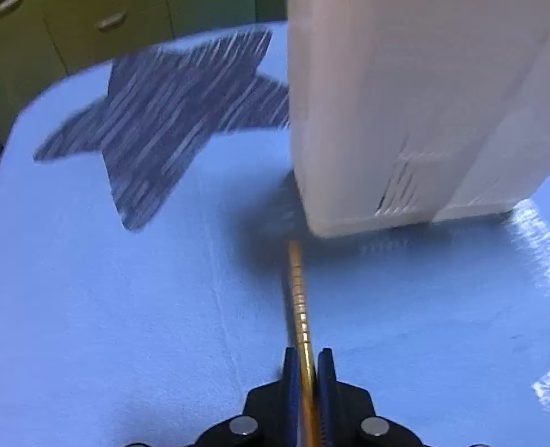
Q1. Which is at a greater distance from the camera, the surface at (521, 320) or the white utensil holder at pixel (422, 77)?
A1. The surface at (521, 320).

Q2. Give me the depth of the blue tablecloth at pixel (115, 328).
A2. Approx. 149 millimetres.

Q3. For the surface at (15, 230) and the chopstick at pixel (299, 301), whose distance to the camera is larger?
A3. The surface at (15, 230).

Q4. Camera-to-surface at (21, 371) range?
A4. Approx. 137 millimetres.

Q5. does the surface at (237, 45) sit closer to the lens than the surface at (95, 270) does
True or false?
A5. False.

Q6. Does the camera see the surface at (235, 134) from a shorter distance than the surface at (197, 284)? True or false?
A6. False.

